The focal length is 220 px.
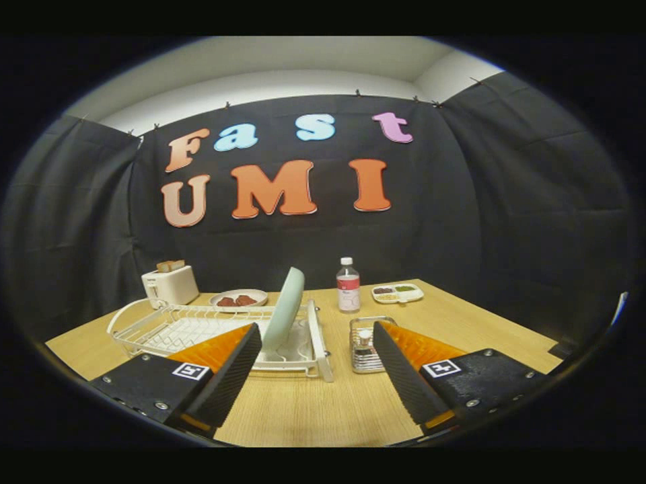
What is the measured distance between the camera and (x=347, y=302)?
557 millimetres

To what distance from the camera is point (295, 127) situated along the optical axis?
2.755ft

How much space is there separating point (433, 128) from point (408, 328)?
101.0cm

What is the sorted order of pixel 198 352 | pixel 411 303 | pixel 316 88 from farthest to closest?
pixel 316 88
pixel 411 303
pixel 198 352

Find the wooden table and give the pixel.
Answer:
(478, 322)

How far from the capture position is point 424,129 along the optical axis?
84.9 centimetres

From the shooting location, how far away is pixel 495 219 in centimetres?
73.8

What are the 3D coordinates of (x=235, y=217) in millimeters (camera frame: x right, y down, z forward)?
(-353, -117, 836)

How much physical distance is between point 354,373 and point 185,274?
2.196 ft

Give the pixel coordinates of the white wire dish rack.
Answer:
[169,329]

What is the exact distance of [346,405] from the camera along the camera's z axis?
21.5 centimetres

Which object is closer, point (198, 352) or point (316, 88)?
point (198, 352)

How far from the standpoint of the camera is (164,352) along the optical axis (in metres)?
0.274

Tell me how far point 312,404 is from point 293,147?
947 millimetres

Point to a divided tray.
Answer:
(398, 292)

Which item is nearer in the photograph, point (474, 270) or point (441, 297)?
point (441, 297)

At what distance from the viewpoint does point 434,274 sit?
85.9cm

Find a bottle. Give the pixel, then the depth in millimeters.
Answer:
(348, 285), 556 millimeters

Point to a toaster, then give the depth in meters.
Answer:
[169, 284], 0.563 meters

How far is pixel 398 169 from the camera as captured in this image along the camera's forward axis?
85.5cm

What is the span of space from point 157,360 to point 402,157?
1.021 m

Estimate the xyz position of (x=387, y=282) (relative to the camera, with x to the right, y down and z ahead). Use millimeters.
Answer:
(268, 188, 863)

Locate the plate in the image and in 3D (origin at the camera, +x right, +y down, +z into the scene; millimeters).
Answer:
[285, 308], at (-51, 105, 289)
